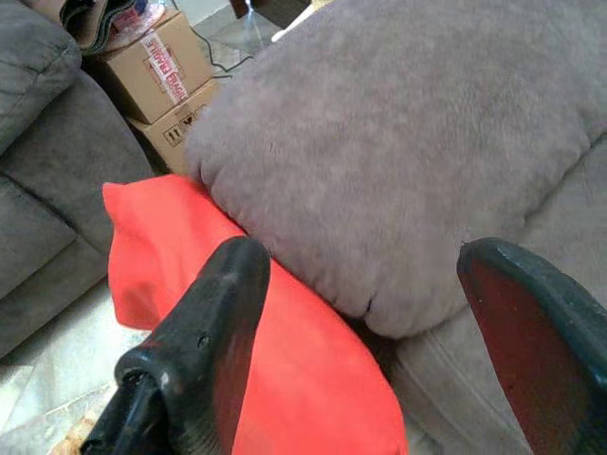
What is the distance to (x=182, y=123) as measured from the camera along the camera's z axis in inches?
40.41

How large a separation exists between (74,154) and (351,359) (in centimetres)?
71.5

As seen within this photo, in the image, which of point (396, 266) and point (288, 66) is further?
point (288, 66)

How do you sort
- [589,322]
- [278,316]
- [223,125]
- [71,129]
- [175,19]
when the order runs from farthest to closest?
[175,19] > [71,129] > [223,125] > [278,316] > [589,322]

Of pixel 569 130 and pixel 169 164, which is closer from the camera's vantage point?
pixel 569 130

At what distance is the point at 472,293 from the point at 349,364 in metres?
0.134

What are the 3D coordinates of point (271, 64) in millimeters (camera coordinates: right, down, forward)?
(-26, -130, 314)

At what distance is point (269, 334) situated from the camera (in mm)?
235

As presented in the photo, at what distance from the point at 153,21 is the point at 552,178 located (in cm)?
89.9

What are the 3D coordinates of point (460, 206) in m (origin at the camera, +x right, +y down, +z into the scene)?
(0.106, -0.012, 0.259)

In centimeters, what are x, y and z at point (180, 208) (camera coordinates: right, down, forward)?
(-10.3, -1.3, 32.2)

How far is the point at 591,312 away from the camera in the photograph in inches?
2.54

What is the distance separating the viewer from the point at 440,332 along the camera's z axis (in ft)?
0.995

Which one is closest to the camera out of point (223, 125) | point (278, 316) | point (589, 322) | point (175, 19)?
point (589, 322)

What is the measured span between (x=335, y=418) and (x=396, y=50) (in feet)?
0.832

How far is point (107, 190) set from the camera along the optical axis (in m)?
0.419

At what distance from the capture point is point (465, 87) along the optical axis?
0.903 feet

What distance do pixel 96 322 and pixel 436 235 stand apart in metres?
0.945

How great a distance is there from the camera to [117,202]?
372 mm

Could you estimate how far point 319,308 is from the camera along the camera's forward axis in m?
0.255

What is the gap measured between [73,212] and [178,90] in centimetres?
40.5

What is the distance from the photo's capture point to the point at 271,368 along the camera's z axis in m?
0.223
